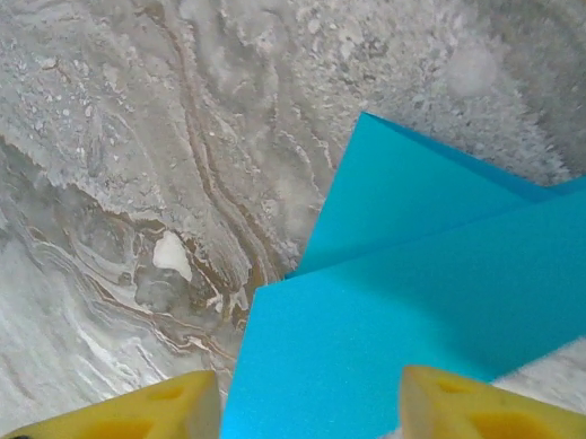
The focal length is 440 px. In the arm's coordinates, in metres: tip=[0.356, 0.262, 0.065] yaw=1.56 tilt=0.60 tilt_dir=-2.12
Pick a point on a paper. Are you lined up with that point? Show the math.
Paper: at (479, 298)
Going straight down, the gripper lands at: (389, 316)
Offset right in the image ≈ 0.028 m
Offset up in the image ≈ 0.015 m
Image right, in the arm's axes = (cos(yaw), sin(yaw)) = (cos(1.56), sin(1.56)) = (0.011, 1.000)
Image up, in the arm's axes = (-sin(yaw), cos(yaw)) = (-1.000, 0.011)
Move = offset right * image right + offset up * image up = 0.028 * (0.011, 1.000) + 0.015 * (-1.000, 0.011) = (-0.015, 0.028) m
Goal = tip + move = (0.356, 0.262) + (-0.015, 0.028) = (0.341, 0.290) m
Length of the move = sqrt((-0.015)^2 + 0.028^2) = 0.032 m
Lined up (within 0.02 m)? 0.032 >= 0.02, so no
